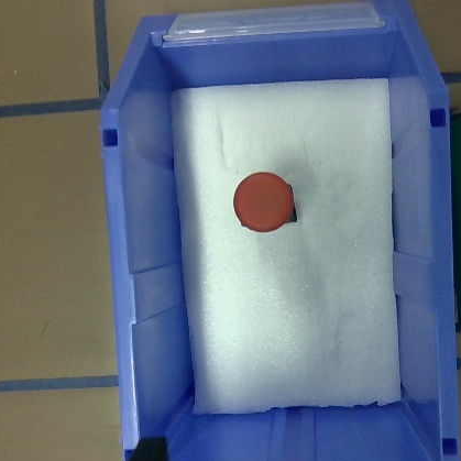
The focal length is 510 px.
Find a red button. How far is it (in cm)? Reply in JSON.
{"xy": [263, 200], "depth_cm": 32.6}
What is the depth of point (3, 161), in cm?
44.2
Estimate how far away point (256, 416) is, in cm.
40.6
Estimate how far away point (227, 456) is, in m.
0.344
